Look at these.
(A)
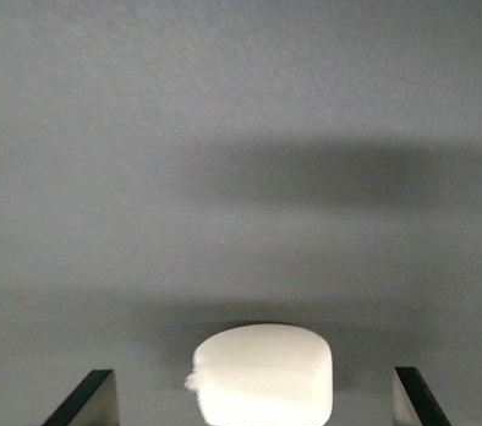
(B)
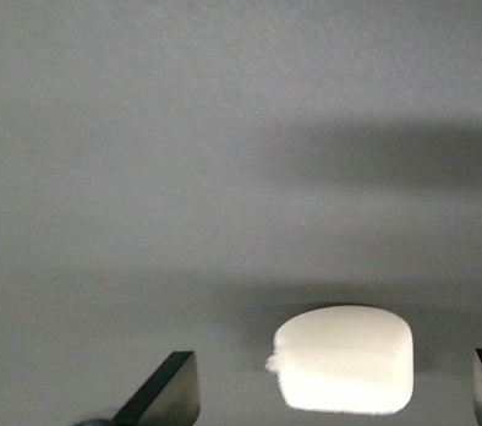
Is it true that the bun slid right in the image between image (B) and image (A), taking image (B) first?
No.
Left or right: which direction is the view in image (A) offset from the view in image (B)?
Right.
